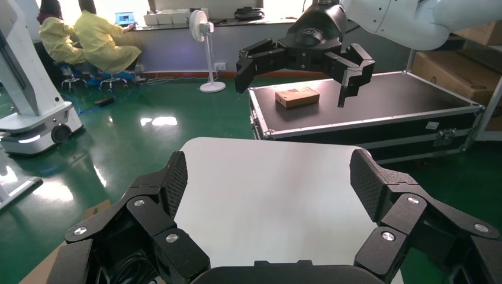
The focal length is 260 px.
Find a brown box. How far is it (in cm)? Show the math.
Pixel: (293, 97)
Edges: (277, 100), (319, 93)
Size in pixels = √((319 - 277)² + (100 - 93)²) = 43 px
Physical size ≈ 27.0 cm
Distance from the camera = focal length × physical size / size in pixels = 260 × 27.0 / 43 = 163.3 cm
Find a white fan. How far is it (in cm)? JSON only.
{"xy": [201, 26], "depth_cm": 283.6}
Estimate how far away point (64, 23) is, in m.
3.203
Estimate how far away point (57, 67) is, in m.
3.655
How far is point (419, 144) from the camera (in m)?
1.544
